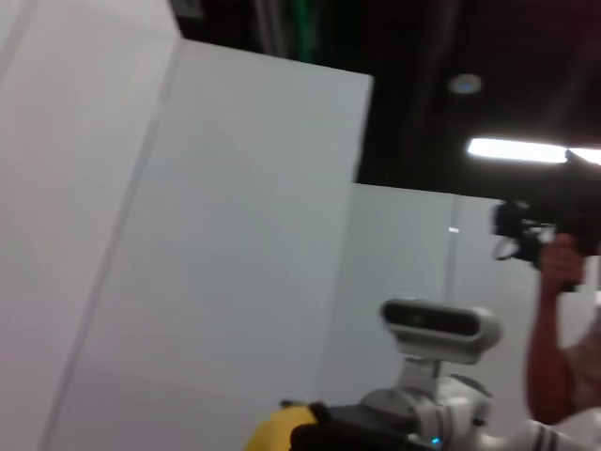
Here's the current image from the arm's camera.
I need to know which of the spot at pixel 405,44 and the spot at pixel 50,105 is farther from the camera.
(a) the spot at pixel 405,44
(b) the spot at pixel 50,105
a
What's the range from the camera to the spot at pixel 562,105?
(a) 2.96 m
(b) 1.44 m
a
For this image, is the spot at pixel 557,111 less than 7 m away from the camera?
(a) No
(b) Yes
b
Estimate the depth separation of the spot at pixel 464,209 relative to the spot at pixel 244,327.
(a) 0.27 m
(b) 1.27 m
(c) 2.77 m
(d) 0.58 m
d
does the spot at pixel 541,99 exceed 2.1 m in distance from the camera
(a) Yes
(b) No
a
